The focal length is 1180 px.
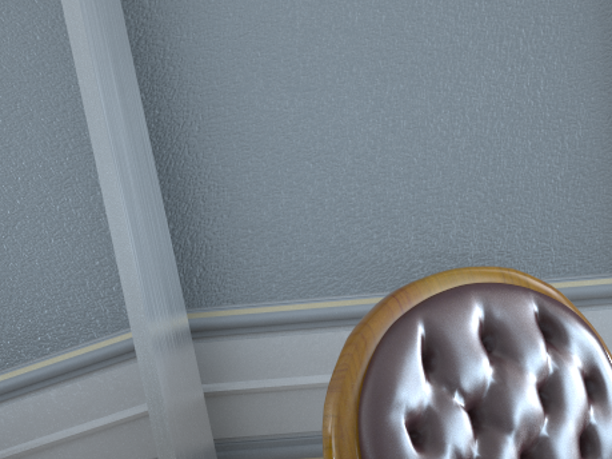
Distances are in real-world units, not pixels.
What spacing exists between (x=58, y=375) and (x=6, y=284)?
13cm

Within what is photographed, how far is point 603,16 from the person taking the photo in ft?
5.55

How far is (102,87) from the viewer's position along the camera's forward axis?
146 cm

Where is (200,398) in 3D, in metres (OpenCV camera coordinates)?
(-0.14, 0.23, 1.64)

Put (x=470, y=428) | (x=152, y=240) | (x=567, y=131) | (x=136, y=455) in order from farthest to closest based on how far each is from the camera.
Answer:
(x=567, y=131) → (x=152, y=240) → (x=470, y=428) → (x=136, y=455)

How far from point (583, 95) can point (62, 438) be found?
956 mm

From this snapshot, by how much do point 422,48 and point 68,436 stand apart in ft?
2.80

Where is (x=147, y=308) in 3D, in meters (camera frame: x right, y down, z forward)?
(-0.20, 0.10, 1.47)

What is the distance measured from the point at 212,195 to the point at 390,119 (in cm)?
28

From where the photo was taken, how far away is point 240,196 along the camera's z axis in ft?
5.74

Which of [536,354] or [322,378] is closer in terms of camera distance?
[536,354]

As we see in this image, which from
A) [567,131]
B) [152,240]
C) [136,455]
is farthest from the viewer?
[567,131]

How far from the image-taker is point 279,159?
1.74 meters

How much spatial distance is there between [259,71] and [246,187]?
172 mm

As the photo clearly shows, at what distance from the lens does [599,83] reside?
67.0 inches

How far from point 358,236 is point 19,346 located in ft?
2.59

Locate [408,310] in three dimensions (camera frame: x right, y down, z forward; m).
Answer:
(0.13, 0.10, 1.47)

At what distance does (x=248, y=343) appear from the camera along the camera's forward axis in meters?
1.76

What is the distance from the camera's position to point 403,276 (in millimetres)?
1739

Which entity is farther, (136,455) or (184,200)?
(184,200)

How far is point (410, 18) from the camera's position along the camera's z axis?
1.71m

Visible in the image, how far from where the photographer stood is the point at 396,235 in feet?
5.70
